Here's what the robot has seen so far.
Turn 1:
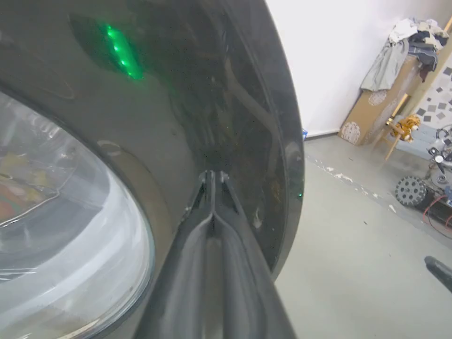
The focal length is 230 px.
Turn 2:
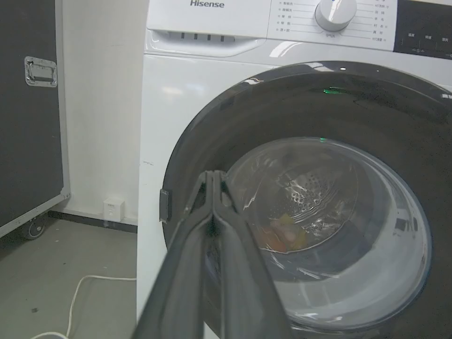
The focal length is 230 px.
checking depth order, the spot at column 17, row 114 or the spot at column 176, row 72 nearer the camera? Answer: The spot at column 176, row 72.
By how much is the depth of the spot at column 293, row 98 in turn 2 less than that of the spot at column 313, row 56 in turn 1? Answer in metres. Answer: 1.29 m.
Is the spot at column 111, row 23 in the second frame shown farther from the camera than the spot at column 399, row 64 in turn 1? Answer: No.
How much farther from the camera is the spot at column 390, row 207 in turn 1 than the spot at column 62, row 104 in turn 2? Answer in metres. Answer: 0.59 m.
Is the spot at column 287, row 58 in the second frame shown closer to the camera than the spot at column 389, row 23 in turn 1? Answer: Yes.
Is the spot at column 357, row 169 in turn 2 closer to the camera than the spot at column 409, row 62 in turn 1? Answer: Yes.
